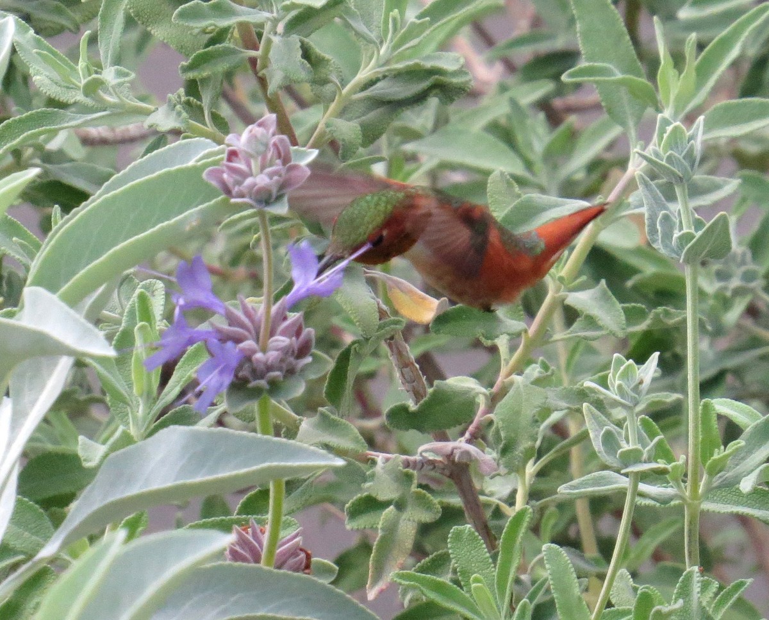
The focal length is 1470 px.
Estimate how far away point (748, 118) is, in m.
0.48
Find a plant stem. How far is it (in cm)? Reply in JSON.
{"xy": [691, 395], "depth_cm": 39.7}
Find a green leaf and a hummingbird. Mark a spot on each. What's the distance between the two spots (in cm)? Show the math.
Green leaf: at (186, 474), depth ≈ 34.3 cm
Hummingbird: at (434, 234), depth ≈ 47.6 cm
Gap in the image plane ≈ 8.9 cm
Depth gap = 47.6 - 34.3 = 13.3 cm
Total distance = √(gap in the image plane² + depth gap²) = √(8.9² + 13.3²) = 16.0 cm
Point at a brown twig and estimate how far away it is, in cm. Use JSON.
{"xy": [454, 467], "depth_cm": 43.8}
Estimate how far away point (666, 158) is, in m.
0.42
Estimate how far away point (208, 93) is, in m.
0.47
